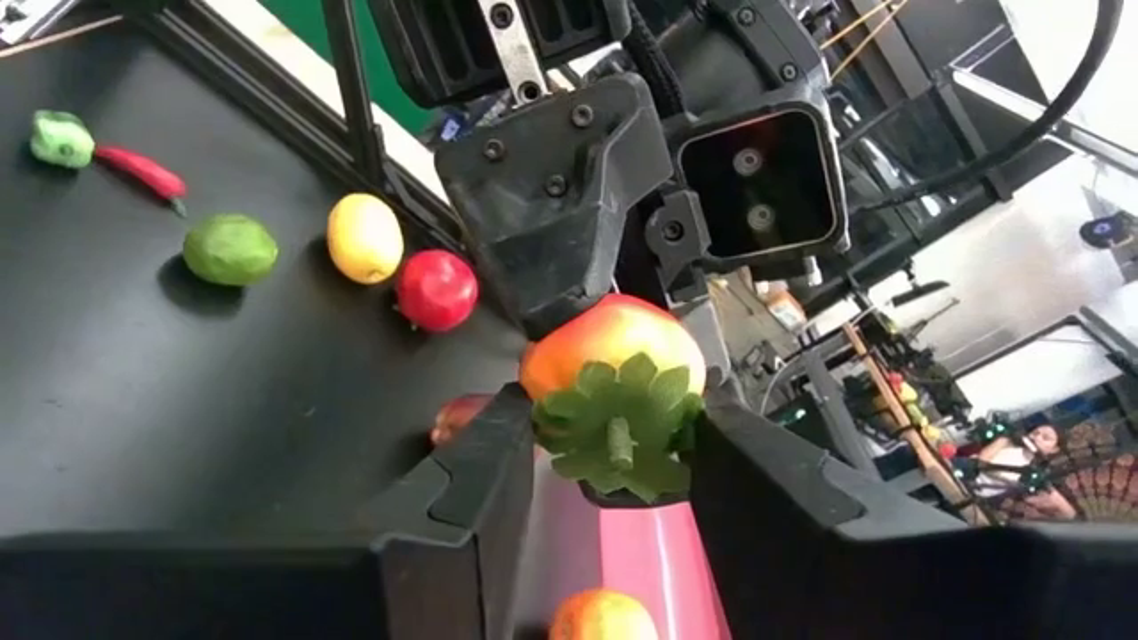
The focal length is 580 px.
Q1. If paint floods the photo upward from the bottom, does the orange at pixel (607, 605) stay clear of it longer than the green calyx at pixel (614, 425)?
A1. No

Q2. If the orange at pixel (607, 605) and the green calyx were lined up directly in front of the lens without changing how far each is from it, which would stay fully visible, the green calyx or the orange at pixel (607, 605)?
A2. The green calyx

